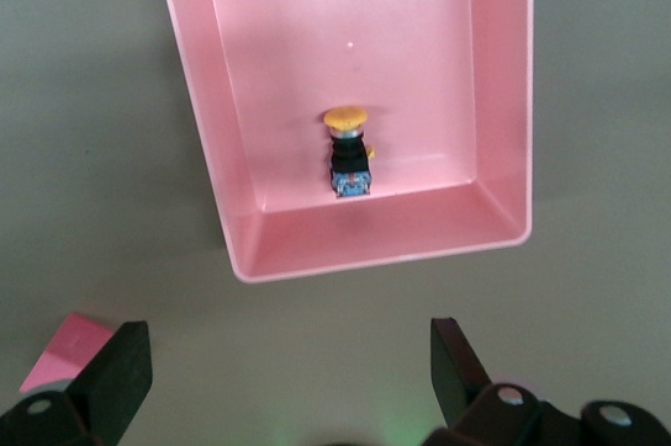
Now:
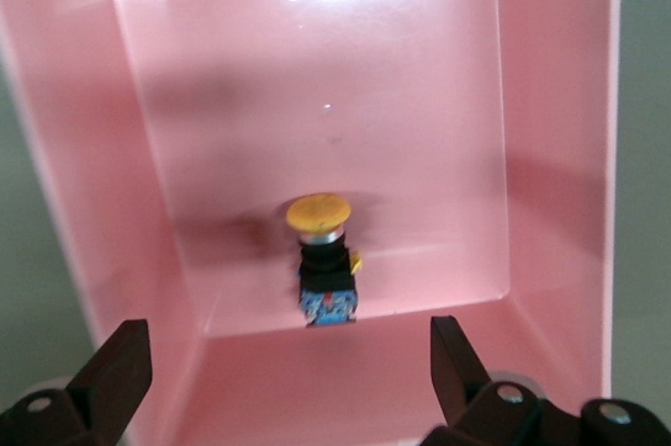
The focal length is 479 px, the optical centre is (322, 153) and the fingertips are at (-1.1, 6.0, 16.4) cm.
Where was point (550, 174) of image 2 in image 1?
[499, 89]
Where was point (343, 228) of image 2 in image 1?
[362, 128]
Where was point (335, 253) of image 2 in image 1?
[356, 145]
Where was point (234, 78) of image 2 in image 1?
[288, 25]
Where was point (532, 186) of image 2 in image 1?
[488, 102]
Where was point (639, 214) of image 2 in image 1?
[565, 125]
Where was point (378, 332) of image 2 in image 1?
[384, 204]
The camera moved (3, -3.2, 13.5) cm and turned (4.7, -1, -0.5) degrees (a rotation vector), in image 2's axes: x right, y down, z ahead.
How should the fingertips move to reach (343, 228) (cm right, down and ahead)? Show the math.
In image 1: (362, 128)
Lens distortion: small
With the camera's turn undone = (362, 128) rotated by (-4.7, 1, 0.5) degrees = (370, 168)
Disparity in y = 168 - 228 = -60 px
Pixels from centre = 168 - 153 = 15 px
Depth = (focal length * move down - pixels from centre * move ahead) / disparity = (479 * (-3.2) - 15 * 13.5) / (-60) = (-1532.8 - 202.5) / (-60) = -1735.3 / (-60) = 28.9 cm
Right of the camera = (x - centre x) * depth / focal length = (343 - 322) * 28.9 / 479 = 1.3 cm
Down from the camera = (y - centre y) * depth / focal length = (228 - 153) * 28.9 / 479 = 4.5 cm
Offset = (right, down, depth) - fingertips = (1.3, 4.5, 28.9) - (-1.1, 6.0, 16.4) = (2.4, -1.5, 12.5) cm
Would closing now pinch that exact spot? no
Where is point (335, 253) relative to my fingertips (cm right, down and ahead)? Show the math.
In image 1: (356, 145)
Lens distortion: small
With the camera's turn undone = (356, 145) rotated by (-4.7, 1, 0.5) degrees = (364, 185)
Disparity in y = 185 - 253 = -68 px
Pixels from centre = 185 - 153 = 32 px
Depth = (focal length * move down - pixels from centre * move ahead) / disparity = (479 * (-3.2) - 32 * 13.5) / (-68) = (-1532.8 - 432) / (-68) = -1964.8 / (-68) = 28.9 cm
Right of the camera = (x - centre x) * depth / focal length = (335 - 322) * 28.9 / 479 = 0.8 cm
Down from the camera = (y - centre y) * depth / focal length = (253 - 153) * 28.9 / 479 = 6.0 cm
Offset = (right, down, depth) - fingertips = (0.8, 6.0, 28.9) - (-1.1, 6.0, 16.4) = (1.9, 0.0, 12.5) cm
Would closing now pinch that exact spot? no
